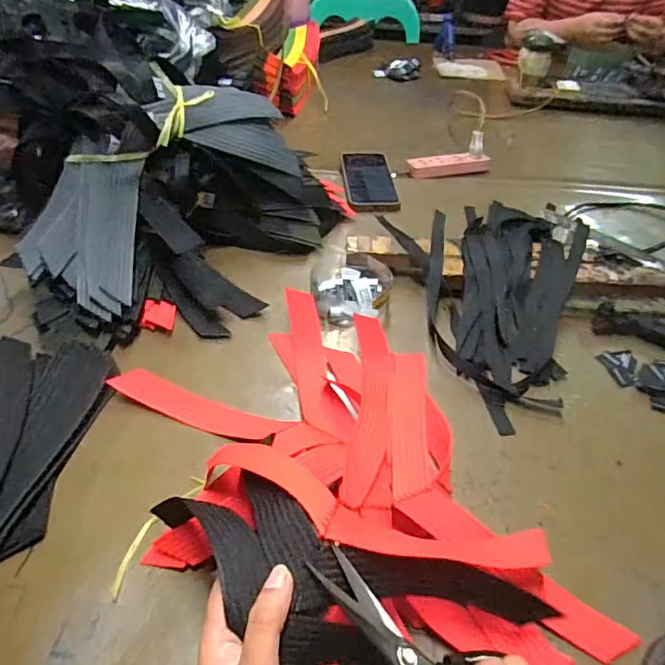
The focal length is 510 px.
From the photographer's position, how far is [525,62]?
118.2 centimetres

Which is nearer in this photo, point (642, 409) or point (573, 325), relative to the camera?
point (642, 409)

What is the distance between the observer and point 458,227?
756 mm

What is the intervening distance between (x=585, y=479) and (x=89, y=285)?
0.533 meters

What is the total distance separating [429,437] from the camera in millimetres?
468

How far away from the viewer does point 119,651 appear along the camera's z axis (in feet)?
1.212

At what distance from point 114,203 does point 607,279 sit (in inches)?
23.02

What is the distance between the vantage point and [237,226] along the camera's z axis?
2.275 ft

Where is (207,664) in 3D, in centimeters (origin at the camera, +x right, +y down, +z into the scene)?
(-6.4, 17.0, 26.4)

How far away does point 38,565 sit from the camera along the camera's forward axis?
0.408 meters

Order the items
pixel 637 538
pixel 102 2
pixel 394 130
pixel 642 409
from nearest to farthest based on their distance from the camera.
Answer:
pixel 637 538, pixel 642 409, pixel 102 2, pixel 394 130

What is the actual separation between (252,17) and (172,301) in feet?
2.695

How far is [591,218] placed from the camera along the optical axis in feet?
2.691

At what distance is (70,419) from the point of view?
0.482m

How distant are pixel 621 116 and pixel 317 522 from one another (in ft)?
4.049

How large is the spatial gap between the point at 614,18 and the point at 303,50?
76.7cm

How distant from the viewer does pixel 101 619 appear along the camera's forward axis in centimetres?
38.3

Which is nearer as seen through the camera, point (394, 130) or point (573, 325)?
point (573, 325)

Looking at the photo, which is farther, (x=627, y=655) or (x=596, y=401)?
(x=596, y=401)

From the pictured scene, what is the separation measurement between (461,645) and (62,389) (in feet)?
1.364

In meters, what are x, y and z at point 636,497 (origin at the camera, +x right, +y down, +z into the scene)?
(0.280, 0.152, 0.475)

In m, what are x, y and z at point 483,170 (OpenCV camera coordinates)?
(0.270, -0.289, 0.921)

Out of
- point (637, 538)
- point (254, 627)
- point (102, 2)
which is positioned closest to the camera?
point (254, 627)
